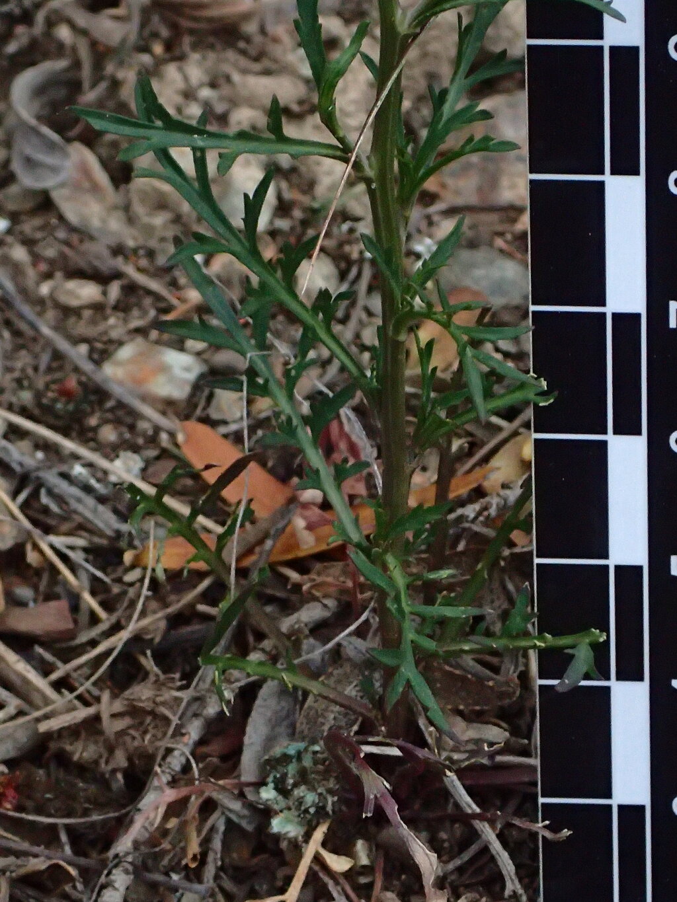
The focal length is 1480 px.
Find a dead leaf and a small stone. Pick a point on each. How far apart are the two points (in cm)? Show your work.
Dead leaf: at (289, 535), depth ≈ 13.3 cm
Small stone: at (155, 370), depth ≈ 14.6 cm
Difference in the image plane ≈ 2.1 cm
Depth difference = 14.6 − 13.3 = 1.3 cm
Straight-line distance = √(difference in the image plane² + depth difference²) = √(2.1² + 1.3²) = 2.5 cm
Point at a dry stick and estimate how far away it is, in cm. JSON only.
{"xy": [351, 162], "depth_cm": 9.9}
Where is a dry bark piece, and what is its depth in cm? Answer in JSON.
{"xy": [32, 133], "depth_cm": 15.6}
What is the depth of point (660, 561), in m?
0.119
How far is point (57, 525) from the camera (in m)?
0.137
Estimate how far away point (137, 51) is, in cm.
16.2
